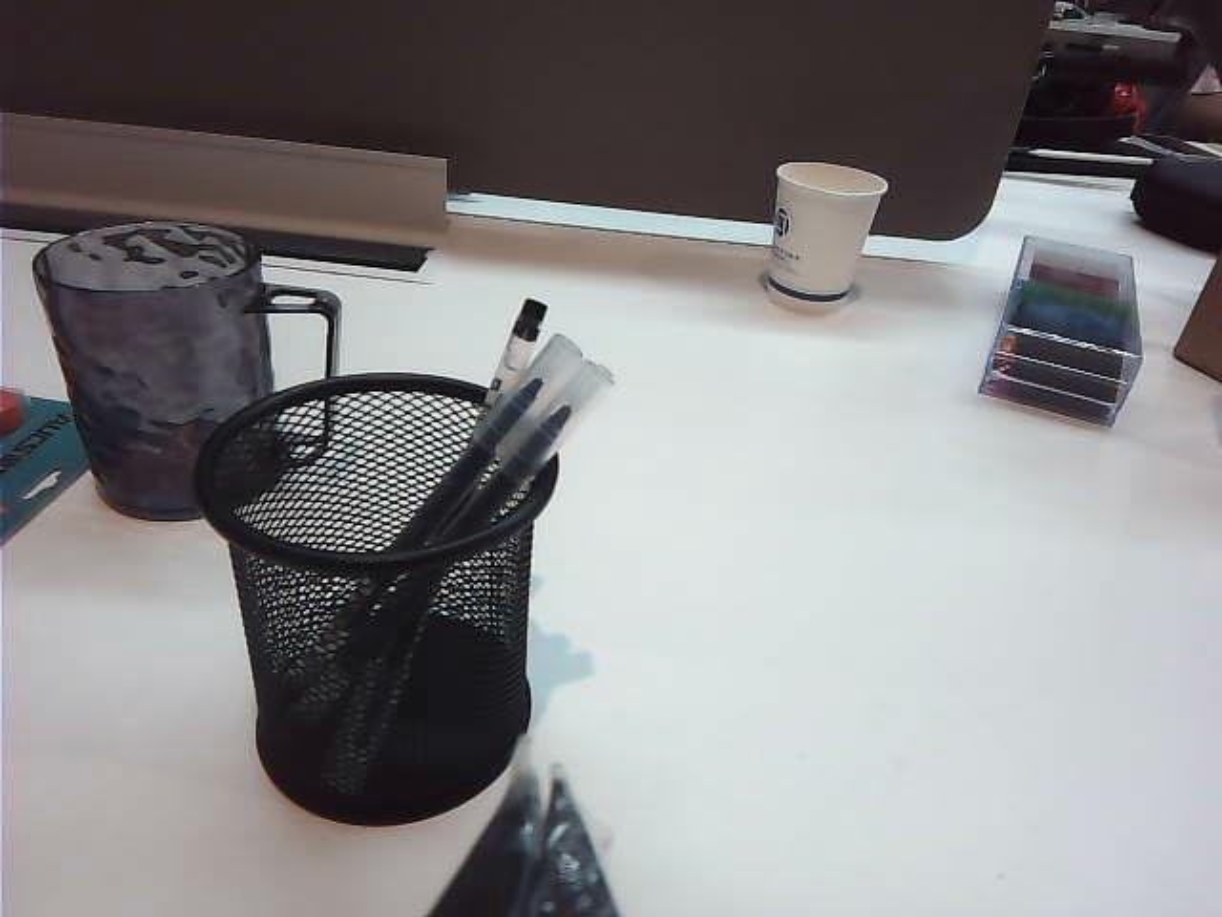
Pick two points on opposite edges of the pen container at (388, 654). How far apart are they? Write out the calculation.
Real size ~ 12.8 cm
Edge pixels: (352, 377), (454, 804)
Size in pixels = sqrt((454 - 352)**2 + (804 - 377)**2) = 439 px
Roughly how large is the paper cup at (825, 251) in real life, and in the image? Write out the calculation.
Real size ~ 9.7 cm
Edge pixels: (820, 308), (833, 166)
Size in pixels = sqrt((833 - 820)**2 + (308 - 166)**2) = 143 px
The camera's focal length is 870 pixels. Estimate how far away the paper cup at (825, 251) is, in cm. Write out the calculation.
Depth = focal length * real size / size in pixels = 870 * 9.7 / 143 = 59.0 cm
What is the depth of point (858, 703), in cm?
30.0
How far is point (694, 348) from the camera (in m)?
0.535
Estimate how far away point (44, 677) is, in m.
0.278
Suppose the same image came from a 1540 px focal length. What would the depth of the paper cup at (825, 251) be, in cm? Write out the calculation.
Depth = focal length * real size / size in pixels = 1540 * 9.7 / 143 = 104.5 cm
